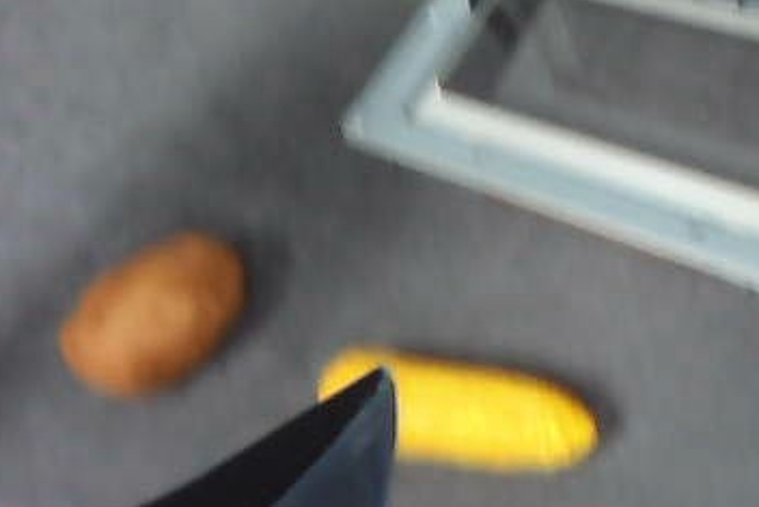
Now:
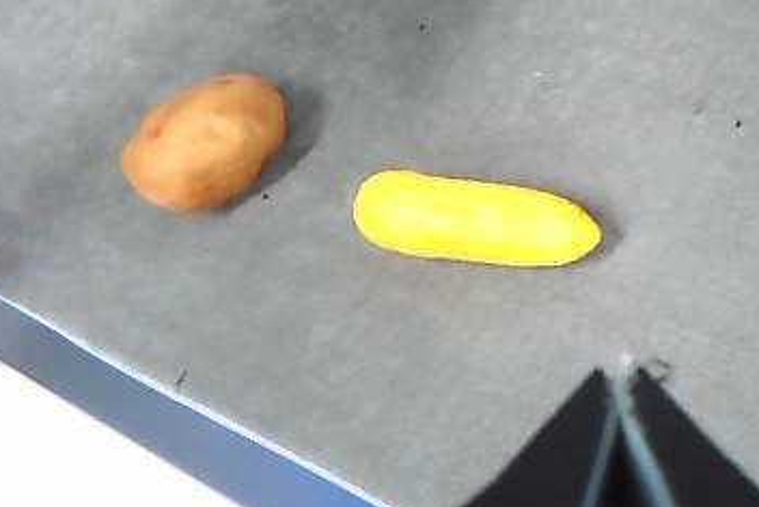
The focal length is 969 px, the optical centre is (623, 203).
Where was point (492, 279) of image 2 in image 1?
[477, 477]
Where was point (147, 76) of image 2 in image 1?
[96, 224]
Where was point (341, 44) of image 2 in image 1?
[308, 187]
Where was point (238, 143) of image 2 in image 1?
[189, 323]
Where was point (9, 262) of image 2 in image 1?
out of view
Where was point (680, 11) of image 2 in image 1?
[681, 153]
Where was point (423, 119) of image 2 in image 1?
[398, 279]
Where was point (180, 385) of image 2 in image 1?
out of view
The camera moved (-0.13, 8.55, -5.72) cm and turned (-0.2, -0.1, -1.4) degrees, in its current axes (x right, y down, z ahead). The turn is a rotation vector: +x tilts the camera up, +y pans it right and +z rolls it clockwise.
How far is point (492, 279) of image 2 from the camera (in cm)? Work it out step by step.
In image 1: (477, 477)
Lens distortion: small
Without the rotation = (477, 477) rotated by (0.2, 0.1, 1.4) degrees = (472, 470)
Parallax in y = 470 - 279 = 191 px
Pixels from centre = 470 - 203 = 267 px
Depth = (focal length · move down - pixels from centre · move ahead) / parallax = (969 · 8.55 - 267 · (-5.72)) / 191 = (8284.95 - (-1527.24)) / 191 = 9812.19 / 191 = 51.4 cm
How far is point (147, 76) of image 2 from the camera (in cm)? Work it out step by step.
In image 1: (96, 224)
Lens distortion: small
Without the rotation = (96, 224) rotated by (0.2, 0.1, 1.4) degrees = (98, 208)
Parallax in y = 208 - 76 = 132 px
Pixels from centre = 208 - 203 = 5 px
Depth = (focal length · move down - pixels from centre · move ahead) / parallax = (969 · 8.55 - 5 · (-5.72)) / 132 = (8284.95 - (-28.6)) / 132 = 8313.55 / 132 = 63.0 cm
